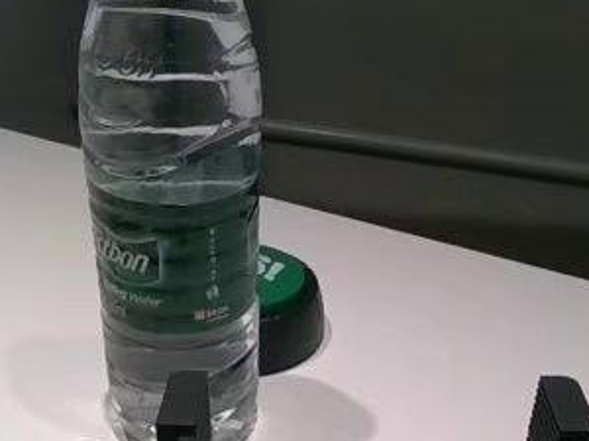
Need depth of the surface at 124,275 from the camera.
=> 281mm.
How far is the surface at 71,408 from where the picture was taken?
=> 358mm.
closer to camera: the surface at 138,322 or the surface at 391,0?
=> The surface at 138,322.
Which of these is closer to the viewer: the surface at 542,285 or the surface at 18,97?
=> The surface at 542,285.
